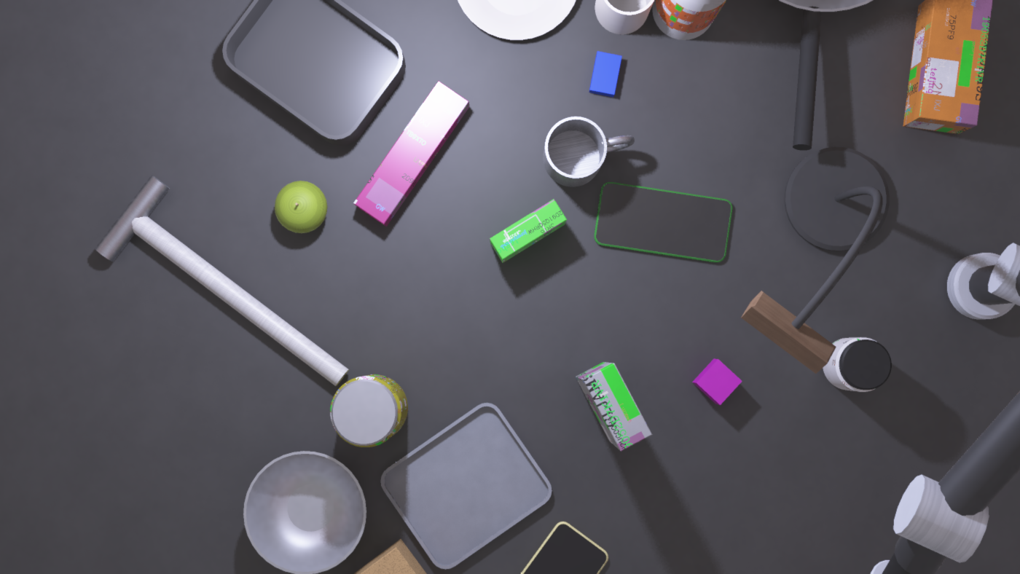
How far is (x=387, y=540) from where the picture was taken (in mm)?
1759

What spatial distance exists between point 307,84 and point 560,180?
1.076 ft

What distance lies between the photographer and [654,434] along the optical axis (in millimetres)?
1765

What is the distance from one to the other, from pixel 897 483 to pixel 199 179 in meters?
0.911

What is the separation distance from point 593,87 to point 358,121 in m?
0.283

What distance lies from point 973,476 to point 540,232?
57.9 cm

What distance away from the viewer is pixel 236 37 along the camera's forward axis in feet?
5.737

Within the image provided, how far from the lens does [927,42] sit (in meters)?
1.721

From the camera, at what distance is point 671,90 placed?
1.782 meters

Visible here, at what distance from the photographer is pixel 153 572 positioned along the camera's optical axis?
5.762 ft

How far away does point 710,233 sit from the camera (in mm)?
1766

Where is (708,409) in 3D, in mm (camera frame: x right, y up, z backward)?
(237, -147, -1766)

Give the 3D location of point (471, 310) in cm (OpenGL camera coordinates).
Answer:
(-4.7, -2.8, -177.0)

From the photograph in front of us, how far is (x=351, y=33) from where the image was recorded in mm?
1781

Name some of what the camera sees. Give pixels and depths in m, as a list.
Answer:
- jar (369, 410): 1.627 m
